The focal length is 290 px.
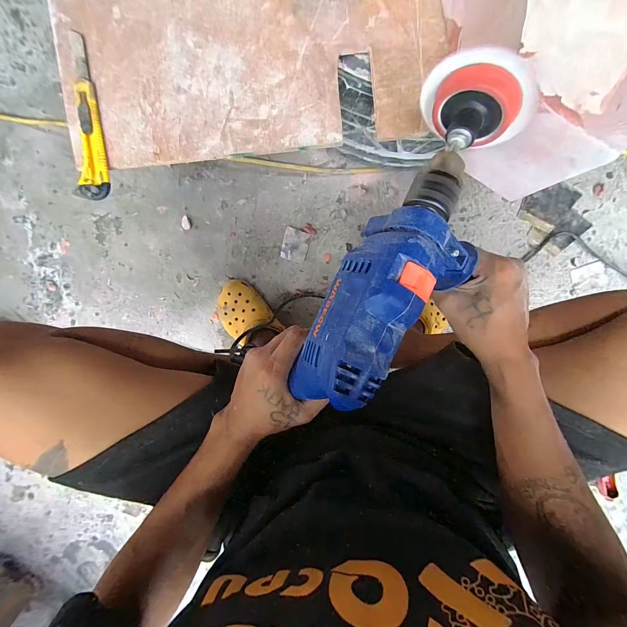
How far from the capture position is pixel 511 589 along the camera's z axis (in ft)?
0.635

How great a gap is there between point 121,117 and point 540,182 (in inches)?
20.20

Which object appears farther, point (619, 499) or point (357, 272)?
point (619, 499)

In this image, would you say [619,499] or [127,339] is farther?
[619,499]

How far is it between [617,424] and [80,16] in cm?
79.1

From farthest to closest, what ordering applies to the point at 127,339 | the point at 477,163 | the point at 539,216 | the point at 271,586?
1. the point at 539,216
2. the point at 127,339
3. the point at 477,163
4. the point at 271,586

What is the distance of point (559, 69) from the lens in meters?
0.232

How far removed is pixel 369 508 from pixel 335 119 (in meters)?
0.471

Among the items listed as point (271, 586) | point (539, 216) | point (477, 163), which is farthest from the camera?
point (539, 216)

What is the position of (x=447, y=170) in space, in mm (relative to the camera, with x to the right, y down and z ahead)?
(112, -119, 242)

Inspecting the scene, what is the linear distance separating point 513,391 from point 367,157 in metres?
0.473

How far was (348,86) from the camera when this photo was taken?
1.296 ft

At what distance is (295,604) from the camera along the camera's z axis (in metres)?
0.199

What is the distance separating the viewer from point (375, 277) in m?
0.223

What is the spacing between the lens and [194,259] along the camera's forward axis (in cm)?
68.0

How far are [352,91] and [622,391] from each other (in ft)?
1.573

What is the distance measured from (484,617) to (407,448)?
180 mm

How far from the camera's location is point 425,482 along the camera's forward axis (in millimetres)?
339

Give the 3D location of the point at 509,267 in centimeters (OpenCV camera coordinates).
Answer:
(17.1, -4.0, 25.3)

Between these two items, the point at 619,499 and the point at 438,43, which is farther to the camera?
the point at 619,499

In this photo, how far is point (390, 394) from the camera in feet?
1.253

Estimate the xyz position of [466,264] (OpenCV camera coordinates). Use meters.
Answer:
(0.136, -0.043, 0.258)

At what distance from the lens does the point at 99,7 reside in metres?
0.370
